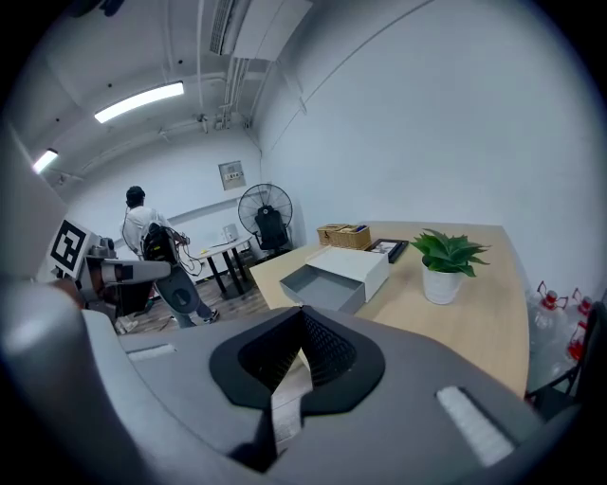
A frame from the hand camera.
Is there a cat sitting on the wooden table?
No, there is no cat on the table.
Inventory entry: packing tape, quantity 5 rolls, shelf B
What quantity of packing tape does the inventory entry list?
5 rolls
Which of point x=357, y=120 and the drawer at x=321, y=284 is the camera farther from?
point x=357, y=120
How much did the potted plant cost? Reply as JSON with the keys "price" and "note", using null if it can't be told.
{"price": null, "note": "The photo doesn't show what the plant cost."}
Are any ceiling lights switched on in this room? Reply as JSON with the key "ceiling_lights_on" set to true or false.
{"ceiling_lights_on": true}
